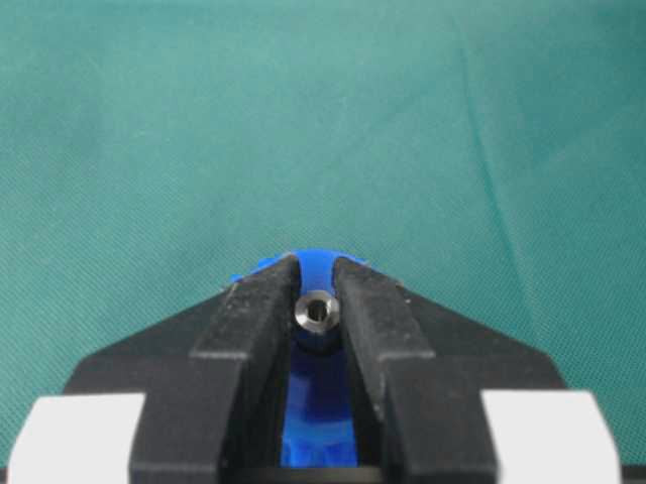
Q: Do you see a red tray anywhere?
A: no
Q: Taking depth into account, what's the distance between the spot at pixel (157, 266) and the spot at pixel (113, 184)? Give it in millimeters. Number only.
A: 38
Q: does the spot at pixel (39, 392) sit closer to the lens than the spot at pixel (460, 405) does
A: no
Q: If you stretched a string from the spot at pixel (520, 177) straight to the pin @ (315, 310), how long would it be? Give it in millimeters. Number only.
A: 133
